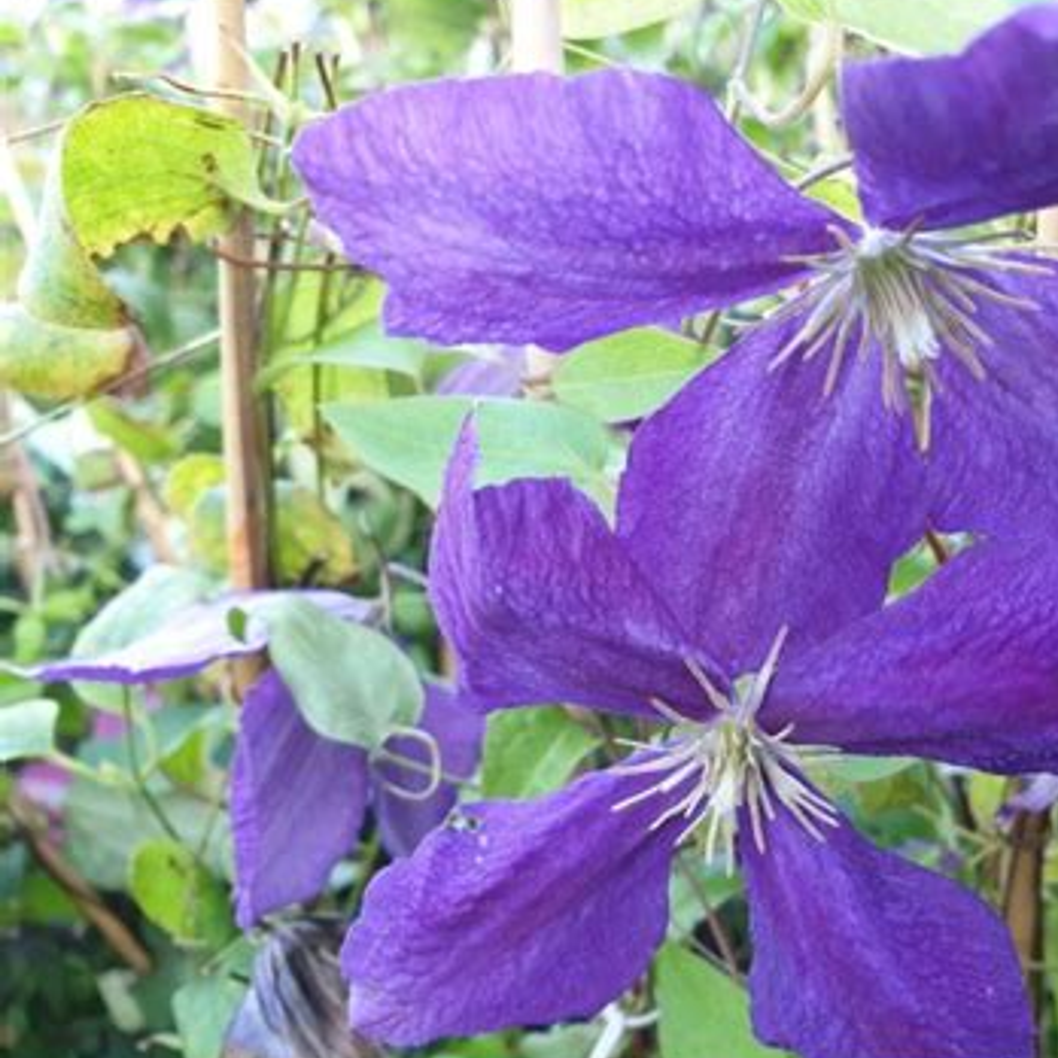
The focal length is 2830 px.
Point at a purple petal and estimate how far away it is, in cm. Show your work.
Location: (551, 205)
Edges: (308, 186), (831, 217)
Size in pixels = sqrt((831 - 308)**2 + (217 - 186)**2) = 524 px
Real size ~ 5.2 cm
Depth = focal length * real size / size in pixels = 2830 * 5.2 / 524 = 28.1 cm
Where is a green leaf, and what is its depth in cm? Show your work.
Location: (500, 436)
Edges: (335, 430), (615, 451)
Size in pixels = sqrt((615 - 335)**2 + (451 - 430)**2) = 281 px
Real size ~ 3.4 cm
Depth = focal length * real size / size in pixels = 2830 * 3.4 / 281 = 34.2 cm
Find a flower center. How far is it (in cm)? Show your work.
Location: (904, 305)
Edges: (773, 360), (1041, 269)
Size in pixels = sqrt((1041 - 773)**2 + (360 - 269)**2) = 283 px
Real size ~ 3.1 cm
Depth = focal length * real size / size in pixels = 2830 * 3.1 / 283 = 31.0 cm
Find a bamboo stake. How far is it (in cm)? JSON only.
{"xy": [1038, 825], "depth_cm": 37.6}
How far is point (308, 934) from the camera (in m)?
0.428
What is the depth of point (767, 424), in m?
0.310
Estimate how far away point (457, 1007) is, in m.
0.319
